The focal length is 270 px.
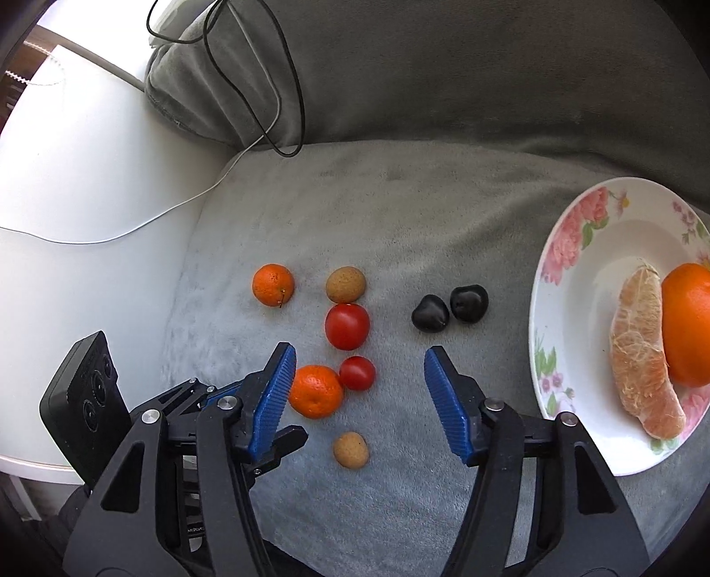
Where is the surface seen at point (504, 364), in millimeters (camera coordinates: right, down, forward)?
(92, 53, 147)

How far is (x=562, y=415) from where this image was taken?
0.06 meters

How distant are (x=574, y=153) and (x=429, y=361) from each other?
20.6cm

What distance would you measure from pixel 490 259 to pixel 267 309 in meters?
0.20

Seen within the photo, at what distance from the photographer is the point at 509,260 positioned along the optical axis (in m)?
0.16

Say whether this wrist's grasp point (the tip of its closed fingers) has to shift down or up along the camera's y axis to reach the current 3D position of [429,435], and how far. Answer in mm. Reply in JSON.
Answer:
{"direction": "down", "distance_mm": 67}

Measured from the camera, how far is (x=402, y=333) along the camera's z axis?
0.605 ft

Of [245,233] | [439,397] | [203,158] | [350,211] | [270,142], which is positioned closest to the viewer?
[439,397]

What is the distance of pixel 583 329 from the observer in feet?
0.39

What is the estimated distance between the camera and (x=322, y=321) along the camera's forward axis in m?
0.22

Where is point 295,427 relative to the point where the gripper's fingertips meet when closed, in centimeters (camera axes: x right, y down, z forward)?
(-3.7, 5.1, 1.4)

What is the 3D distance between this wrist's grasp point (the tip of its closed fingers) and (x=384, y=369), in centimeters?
6.3

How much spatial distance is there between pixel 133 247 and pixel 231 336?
8.49 inches

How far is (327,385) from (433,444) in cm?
8.3

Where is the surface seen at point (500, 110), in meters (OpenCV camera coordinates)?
(0.113, -0.132, 0.162)

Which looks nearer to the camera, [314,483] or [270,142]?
[314,483]

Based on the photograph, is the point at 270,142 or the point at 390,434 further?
the point at 270,142

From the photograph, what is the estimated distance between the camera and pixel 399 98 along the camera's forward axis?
0.19 metres

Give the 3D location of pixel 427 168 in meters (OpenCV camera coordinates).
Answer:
(0.057, -0.089, 0.202)

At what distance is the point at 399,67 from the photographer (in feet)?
0.52

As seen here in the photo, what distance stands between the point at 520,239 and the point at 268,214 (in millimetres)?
243

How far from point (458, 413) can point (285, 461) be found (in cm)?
19.9

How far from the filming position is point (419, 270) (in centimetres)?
18.7

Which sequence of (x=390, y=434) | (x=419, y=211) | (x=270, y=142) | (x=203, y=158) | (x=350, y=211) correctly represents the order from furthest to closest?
(x=203, y=158), (x=270, y=142), (x=350, y=211), (x=419, y=211), (x=390, y=434)

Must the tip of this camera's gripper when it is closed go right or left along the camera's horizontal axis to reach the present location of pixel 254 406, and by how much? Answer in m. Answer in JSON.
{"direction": "left", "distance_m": 0.033}

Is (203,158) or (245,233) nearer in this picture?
(245,233)

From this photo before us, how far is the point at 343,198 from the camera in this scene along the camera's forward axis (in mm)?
236
